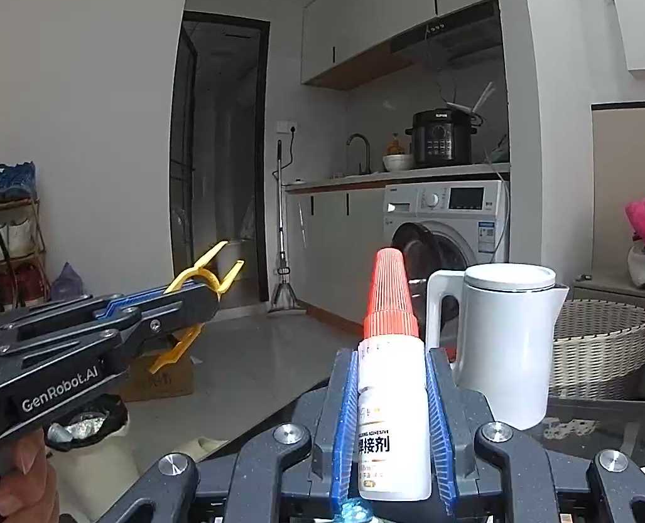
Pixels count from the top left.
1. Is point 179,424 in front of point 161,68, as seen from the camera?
Yes
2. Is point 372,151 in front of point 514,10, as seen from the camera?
No
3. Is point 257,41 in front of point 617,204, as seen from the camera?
No
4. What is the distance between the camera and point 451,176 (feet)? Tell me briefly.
The depth is 4.6 feet.
